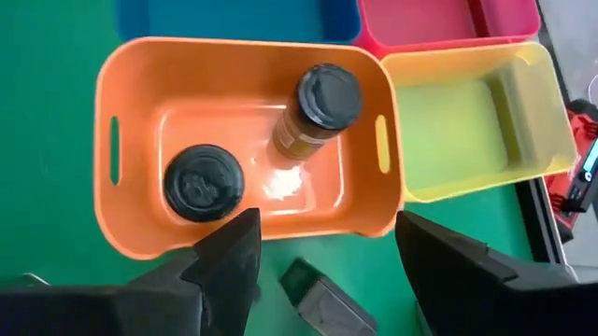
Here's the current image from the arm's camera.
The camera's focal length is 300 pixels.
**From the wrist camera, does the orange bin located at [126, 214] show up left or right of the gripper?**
left

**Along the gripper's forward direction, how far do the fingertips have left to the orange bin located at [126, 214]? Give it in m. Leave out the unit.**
0.086

